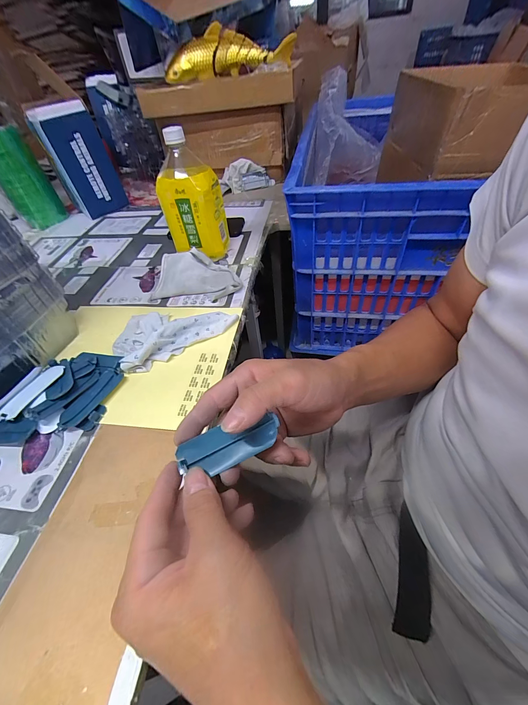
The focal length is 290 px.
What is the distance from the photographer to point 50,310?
1.277ft

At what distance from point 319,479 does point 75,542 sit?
1.051 ft

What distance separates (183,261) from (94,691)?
0.49 metres

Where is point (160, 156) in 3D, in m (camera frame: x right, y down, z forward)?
(-0.312, -0.593, 0.864)

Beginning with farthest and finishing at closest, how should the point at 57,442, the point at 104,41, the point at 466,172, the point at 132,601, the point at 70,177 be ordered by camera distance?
the point at 104,41
the point at 70,177
the point at 466,172
the point at 57,442
the point at 132,601

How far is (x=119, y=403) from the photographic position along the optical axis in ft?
1.12

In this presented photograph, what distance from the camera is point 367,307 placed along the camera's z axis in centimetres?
67.9

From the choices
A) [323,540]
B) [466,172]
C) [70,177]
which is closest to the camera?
[323,540]

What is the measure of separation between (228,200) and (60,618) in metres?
0.83

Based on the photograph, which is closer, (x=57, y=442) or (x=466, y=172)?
(x=57, y=442)

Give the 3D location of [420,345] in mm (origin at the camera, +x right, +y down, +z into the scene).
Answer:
(186, -8, 339)

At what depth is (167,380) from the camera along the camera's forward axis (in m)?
0.36

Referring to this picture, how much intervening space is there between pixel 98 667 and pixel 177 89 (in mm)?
966

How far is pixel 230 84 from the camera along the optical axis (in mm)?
664

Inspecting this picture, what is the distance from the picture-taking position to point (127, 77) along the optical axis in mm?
877

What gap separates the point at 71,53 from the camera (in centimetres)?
78.2

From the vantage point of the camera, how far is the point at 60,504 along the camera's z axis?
27.1cm

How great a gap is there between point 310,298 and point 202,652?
0.63 metres

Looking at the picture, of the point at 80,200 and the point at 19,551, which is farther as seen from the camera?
the point at 80,200

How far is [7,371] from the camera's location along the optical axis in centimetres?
35.4

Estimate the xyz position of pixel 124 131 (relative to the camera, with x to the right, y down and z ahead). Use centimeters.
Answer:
(-40.5, -63.9, 82.7)

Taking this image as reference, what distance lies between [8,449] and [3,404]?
5.8cm

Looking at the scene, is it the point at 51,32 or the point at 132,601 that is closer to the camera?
the point at 132,601
